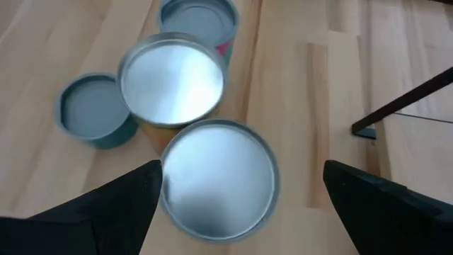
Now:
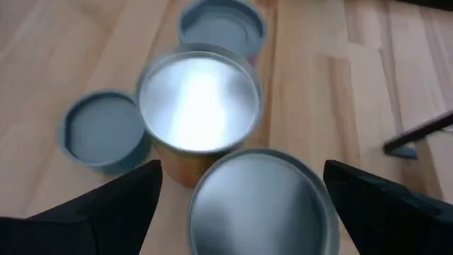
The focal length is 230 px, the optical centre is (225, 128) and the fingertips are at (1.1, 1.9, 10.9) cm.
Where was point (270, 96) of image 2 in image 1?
[250, 79]
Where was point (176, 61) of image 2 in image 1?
[154, 48]
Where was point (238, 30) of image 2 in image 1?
[214, 18]
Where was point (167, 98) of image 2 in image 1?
[145, 81]
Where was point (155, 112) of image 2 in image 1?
[135, 94]
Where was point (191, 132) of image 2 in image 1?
[165, 110]
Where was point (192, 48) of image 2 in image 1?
[167, 37]
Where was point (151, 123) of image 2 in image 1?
[130, 102]
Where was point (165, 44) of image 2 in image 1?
[151, 32]
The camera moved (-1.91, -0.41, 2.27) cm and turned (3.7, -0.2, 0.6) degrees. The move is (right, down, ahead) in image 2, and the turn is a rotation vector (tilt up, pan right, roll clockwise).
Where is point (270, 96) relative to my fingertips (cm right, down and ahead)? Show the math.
Match in image 1: (250, 79)
Lens distortion: small
With the camera's turn undone = (250, 79) rotated by (-3.7, 0.2, -0.6) degrees = (250, 94)
Disparity in x = 250 - 270 = -20 px
Pixels from centre = 250 - 225 = 25 px
Depth = (focal length · move right - pixels from centre · move ahead) / disparity = (230 · (-1.91) - 25 · 2.27) / (-20) = (-439.3 - 56.75) / (-20) = -496.05 / (-20) = 24.8 cm
Right of the camera = (x - centre x) · depth / focal length = (270 - 225) · 24.8 / 230 = 4.9 cm
Down from the camera = (y - centre y) · depth / focal length = (96 - 128) · 24.8 / 230 = -3.5 cm
From the fingertips = (right, down, depth) - fingertips = (4.9, -3.5, 24.8) - (1.1, 1.9, 10.9) = (3.8, -5.4, 13.9) cm
If I closed now, would that point be between the fingertips? no
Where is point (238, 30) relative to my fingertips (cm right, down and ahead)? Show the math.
Match in image 1: (214, 18)
Lens distortion: small
With the camera's turn undone = (214, 18) rotated by (-3.7, 0.2, -0.6) degrees = (214, 36)
Disparity in x = 214 - 238 = -24 px
Pixels from centre = 214 - 225 = -11 px
Depth = (focal length · move right - pixels from centre · move ahead) / disparity = (230 · (-1.91) - (-11) · 2.27) / (-24) = (-439.3 - (-24.97)) / (-24) = -414.33 / (-24) = 17.3 cm
Right of the camera = (x - centre x) · depth / focal length = (238 - 225) · 17.3 / 230 = 1.0 cm
Down from the camera = (y - centre y) · depth / focal length = (30 - 128) · 17.3 / 230 = -7.4 cm
From the fingertips = (right, down, depth) - fingertips = (1.0, -7.4, 17.3) - (1.1, 1.9, 10.9) = (-0.1, -9.3, 6.4) cm
If I closed now, would that point be between the fingertips? no
